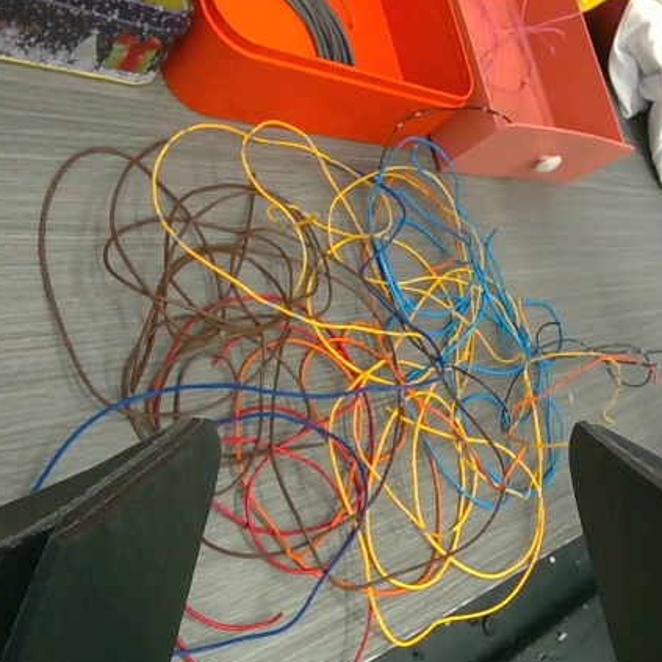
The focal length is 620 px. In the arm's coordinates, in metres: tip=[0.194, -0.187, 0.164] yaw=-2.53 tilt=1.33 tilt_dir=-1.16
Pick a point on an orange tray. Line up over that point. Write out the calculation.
Orange tray: at (246, 66)
Spot straight below the gripper: (164, 511)
Offset right in the picture ~ -0.009 m, after correcting for the viewing angle (in raw pixels, the point is right of the landing spot)
Offset up in the picture ~ 0.204 m
Picture right, in the arm's axes = (cos(yaw), sin(yaw)) = (cos(-2.53), sin(-2.53)) = (-0.819, -0.574)
Picture up, in the arm's axes = (-sin(yaw), cos(yaw)) = (0.574, -0.819)
Move = offset right * picture right + offset up * picture up = -0.009 * (-0.819, -0.574) + 0.204 * (0.574, -0.819) = (0.124, -0.162) m
Goal = tip + move = (0.194, -0.187) + (0.124, -0.162) = (0.318, -0.349) m
Distance to move = sqrt(0.124**2 + (-0.162)**2) = 0.204 m
Already lined up (within 0.02 m)? 0.204 >= 0.02, so no
